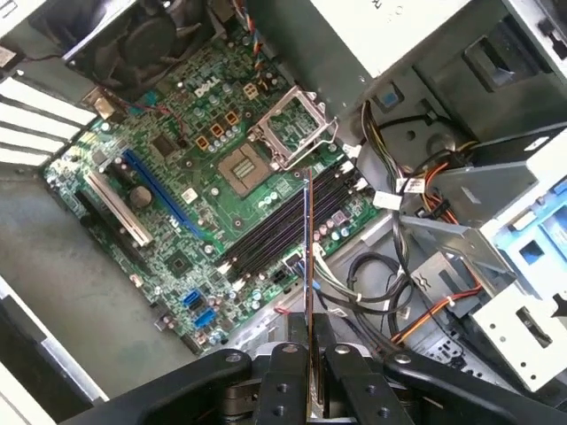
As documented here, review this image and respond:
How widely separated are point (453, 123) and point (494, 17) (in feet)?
0.497

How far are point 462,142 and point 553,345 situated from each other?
21.2cm

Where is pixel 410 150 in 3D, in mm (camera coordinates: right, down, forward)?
(128, -66, 354)

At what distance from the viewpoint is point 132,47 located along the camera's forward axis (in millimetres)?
235

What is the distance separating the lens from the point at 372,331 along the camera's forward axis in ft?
1.023

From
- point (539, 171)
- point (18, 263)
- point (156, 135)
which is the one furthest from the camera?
point (156, 135)

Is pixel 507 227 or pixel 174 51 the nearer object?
pixel 507 227

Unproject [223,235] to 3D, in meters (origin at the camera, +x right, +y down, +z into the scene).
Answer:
(-0.060, 0.020, 0.348)

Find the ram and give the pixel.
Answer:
(307, 256)

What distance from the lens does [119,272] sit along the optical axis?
34.8 centimetres

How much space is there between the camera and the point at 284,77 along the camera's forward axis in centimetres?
34.4

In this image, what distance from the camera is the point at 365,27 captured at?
0.646 ft

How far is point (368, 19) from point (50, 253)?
0.292 m

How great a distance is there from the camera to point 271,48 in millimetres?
335

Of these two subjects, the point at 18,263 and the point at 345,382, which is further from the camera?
the point at 18,263

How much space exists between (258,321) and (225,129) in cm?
19.8

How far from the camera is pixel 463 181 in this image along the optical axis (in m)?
0.284

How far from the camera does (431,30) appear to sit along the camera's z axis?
0.197m
